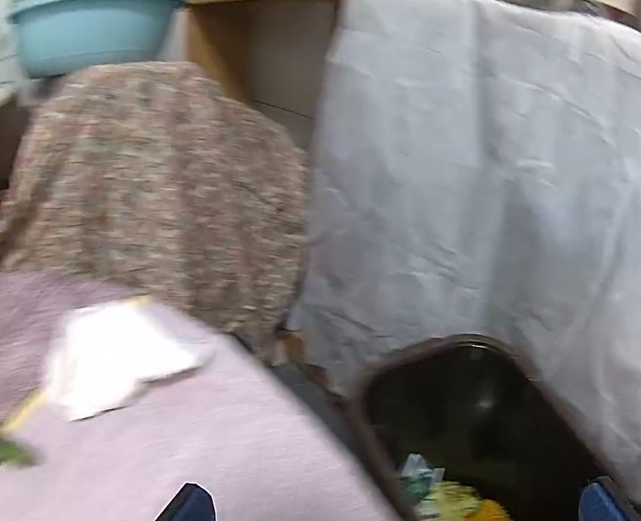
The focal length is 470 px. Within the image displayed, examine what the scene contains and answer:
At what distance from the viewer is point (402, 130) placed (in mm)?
573

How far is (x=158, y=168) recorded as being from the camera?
72.3 cm

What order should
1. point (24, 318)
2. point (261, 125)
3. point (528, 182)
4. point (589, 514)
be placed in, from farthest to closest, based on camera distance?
point (261, 125)
point (528, 182)
point (24, 318)
point (589, 514)

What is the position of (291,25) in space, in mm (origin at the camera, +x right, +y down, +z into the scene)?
(-88, -563, 1018)

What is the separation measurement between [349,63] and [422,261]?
0.298 m

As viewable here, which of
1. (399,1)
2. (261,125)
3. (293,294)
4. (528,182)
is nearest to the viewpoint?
(528,182)

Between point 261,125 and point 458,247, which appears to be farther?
point 261,125

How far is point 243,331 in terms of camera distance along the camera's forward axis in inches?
38.97

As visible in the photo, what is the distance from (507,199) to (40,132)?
652 mm

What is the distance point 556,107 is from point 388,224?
0.920 feet

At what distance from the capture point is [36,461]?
21.5 cm

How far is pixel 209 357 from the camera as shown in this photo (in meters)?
0.282

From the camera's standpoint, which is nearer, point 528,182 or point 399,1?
point 528,182

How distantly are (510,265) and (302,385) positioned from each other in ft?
2.411

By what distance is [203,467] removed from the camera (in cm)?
21.7

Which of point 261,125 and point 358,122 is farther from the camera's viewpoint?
point 261,125

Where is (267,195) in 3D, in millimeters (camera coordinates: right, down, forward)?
(-105, -127, 903)

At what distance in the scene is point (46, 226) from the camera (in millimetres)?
635

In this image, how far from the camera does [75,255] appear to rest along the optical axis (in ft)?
2.234

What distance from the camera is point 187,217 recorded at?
0.789 metres

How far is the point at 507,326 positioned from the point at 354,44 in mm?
434

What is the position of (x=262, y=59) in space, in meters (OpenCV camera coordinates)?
(-0.169, -0.539, 1.169)

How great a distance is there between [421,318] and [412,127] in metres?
0.259
